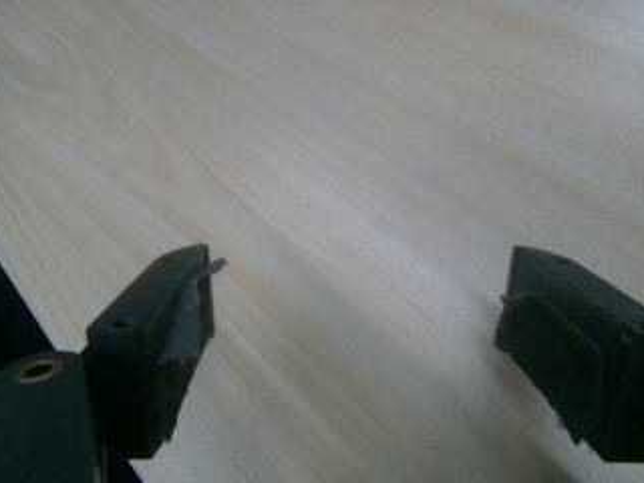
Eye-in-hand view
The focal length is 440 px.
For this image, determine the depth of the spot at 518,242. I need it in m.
0.125 m

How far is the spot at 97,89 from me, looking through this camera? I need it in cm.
18.8 cm

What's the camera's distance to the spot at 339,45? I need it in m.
0.171 m

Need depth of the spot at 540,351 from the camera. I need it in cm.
8.1 cm

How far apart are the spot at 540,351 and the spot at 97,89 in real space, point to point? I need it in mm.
195 mm

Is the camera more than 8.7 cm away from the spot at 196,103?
yep

